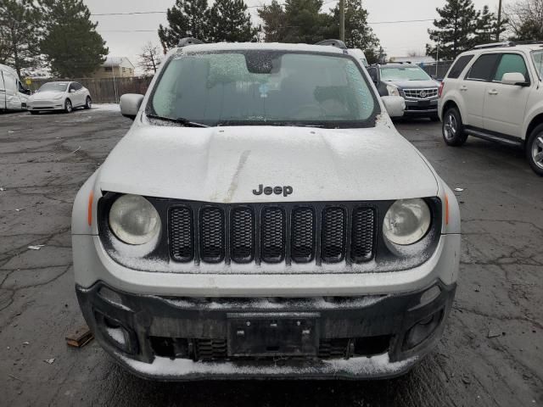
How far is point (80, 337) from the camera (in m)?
2.971
